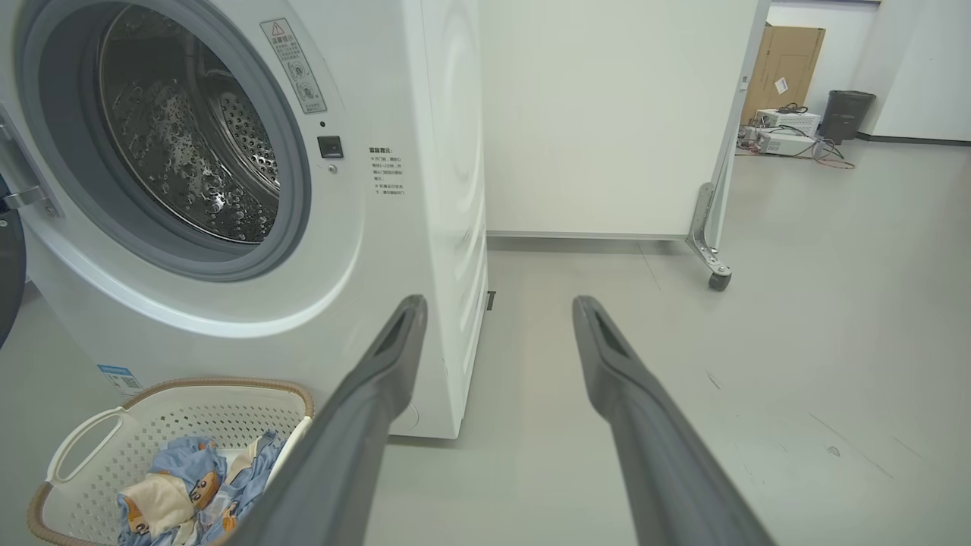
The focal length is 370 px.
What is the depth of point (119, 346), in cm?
52.8
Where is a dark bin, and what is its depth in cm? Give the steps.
Position in the image: (846, 114)
Endpoints: (825, 110), (861, 121)
Size in pixels = √((861 - 825)² + (121 - 110)²) = 38 px
True size ≈ 21.8 cm
Depth = focal length · true size / size in pixels = 370 · 21.8 / 38 = 212.3 cm
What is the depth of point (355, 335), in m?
0.467
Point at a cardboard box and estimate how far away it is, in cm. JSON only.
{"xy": [781, 69], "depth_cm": 244.2}
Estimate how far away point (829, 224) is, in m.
1.250
